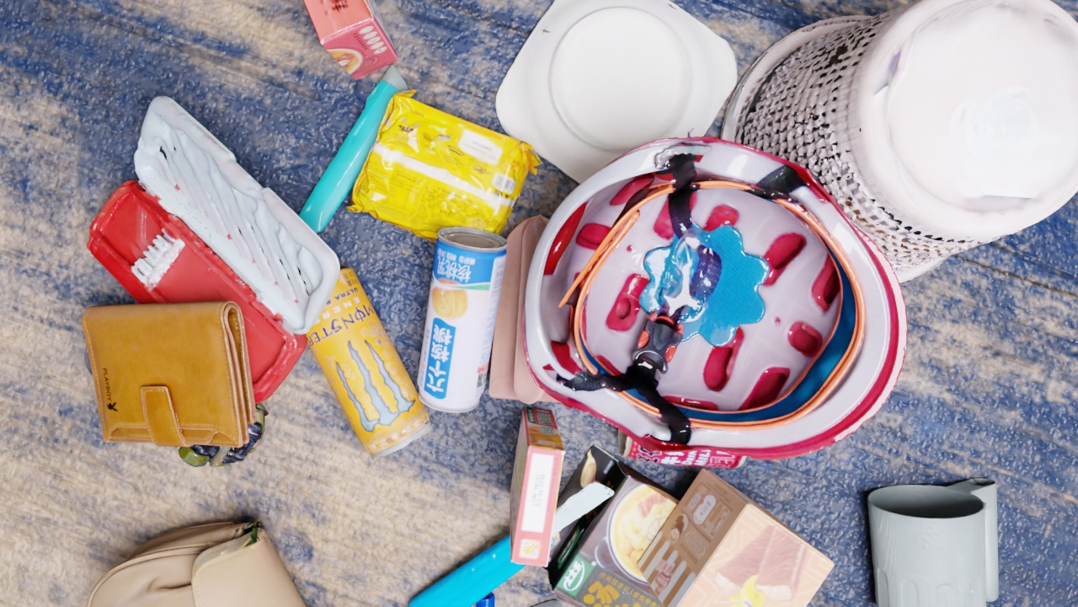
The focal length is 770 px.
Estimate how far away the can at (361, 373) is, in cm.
61.2
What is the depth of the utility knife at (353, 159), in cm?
62.7
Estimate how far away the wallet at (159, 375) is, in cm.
57.2
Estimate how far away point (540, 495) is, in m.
0.554
